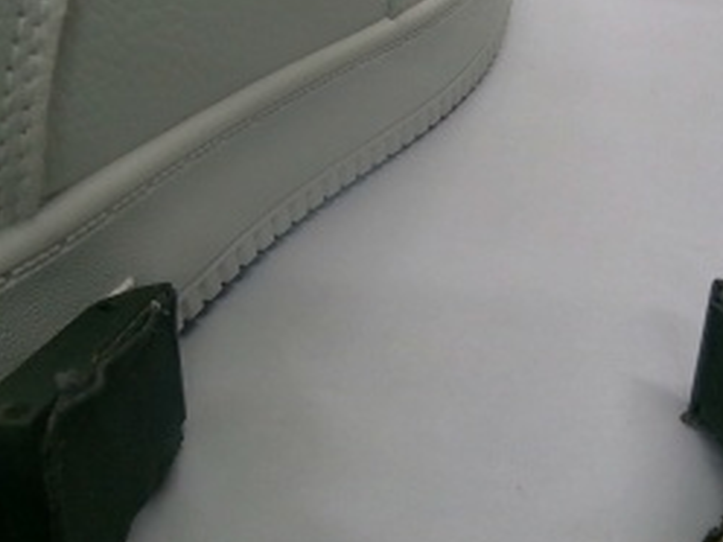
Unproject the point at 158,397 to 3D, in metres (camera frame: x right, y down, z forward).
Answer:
(-0.025, 0.016, 0.079)

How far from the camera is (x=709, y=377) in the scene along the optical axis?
8.4 centimetres

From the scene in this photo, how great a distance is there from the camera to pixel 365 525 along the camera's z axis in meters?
0.092

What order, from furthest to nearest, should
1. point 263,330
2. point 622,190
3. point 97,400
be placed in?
point 622,190
point 263,330
point 97,400

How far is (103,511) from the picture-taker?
6.7 cm

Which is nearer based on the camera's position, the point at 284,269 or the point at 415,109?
the point at 284,269

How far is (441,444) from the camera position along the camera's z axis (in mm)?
101

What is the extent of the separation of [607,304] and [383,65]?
0.218 feet

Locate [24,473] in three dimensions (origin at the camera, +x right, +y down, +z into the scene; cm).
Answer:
(-3.1, 1.9, 5.9)

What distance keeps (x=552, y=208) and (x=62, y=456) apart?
10.9cm

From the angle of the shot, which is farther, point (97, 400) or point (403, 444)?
point (403, 444)

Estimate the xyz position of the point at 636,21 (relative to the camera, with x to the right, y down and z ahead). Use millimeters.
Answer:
(86, -78, 195)

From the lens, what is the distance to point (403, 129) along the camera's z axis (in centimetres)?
14.8

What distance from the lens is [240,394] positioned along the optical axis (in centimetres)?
10.8

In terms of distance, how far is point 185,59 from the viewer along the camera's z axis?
95mm

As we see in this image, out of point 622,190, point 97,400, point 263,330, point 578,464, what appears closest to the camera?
point 97,400

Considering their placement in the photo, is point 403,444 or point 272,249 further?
point 272,249

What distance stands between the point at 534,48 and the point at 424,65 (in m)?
0.059

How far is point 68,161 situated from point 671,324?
4.10 inches

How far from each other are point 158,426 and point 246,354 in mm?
35

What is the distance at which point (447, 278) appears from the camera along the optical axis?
0.125m

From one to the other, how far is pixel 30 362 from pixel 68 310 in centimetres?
1.5

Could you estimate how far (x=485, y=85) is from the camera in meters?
0.172
